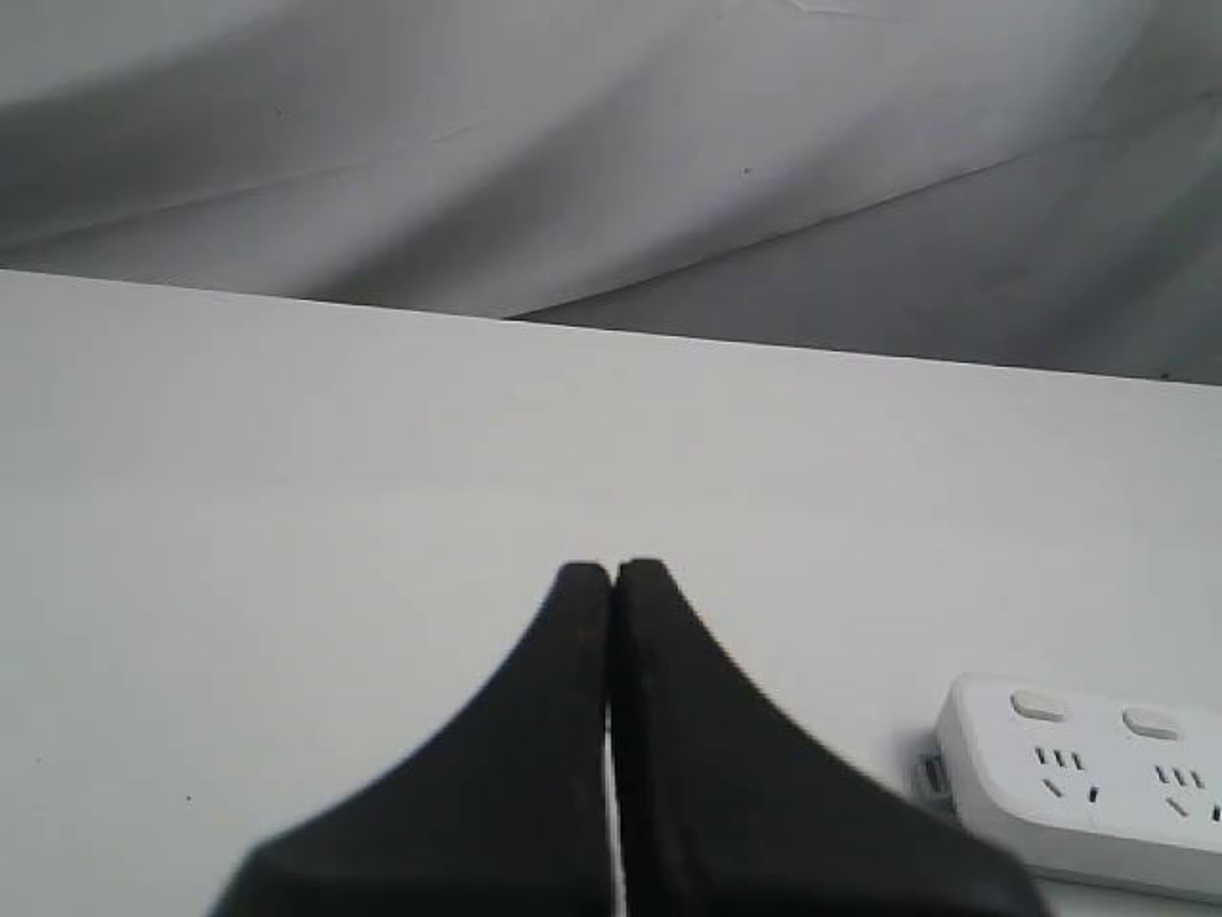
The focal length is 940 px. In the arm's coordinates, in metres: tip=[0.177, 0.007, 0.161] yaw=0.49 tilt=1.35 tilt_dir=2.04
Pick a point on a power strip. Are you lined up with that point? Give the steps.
Power strip: pixel (1087, 774)
Where the gripper would land, going straight down: below the image
Gap right in the image ≈ 0.181 m
Gap up in the image ≈ 0.123 m
Image right, in the arm's axes = (cos(yaw), sin(yaw)) = (cos(0.49), sin(0.49)) = (0.882, 0.471)
Image up, in the arm's axes = (-sin(yaw), cos(yaw)) = (-0.471, 0.882)
Move = gap right * image right + gap up * image up = 0.181 * (0.882, 0.471) + 0.123 * (-0.471, 0.882) = (0.102, 0.194) m
Target = tip + move = (0.177, 0.007) + (0.102, 0.194) = (0.279, 0.201) m
Distance to move = sqrt(0.102^2 + 0.194^2) = 0.219 m
Lined up (within 0.02 m)? 0.219 >= 0.02, so no
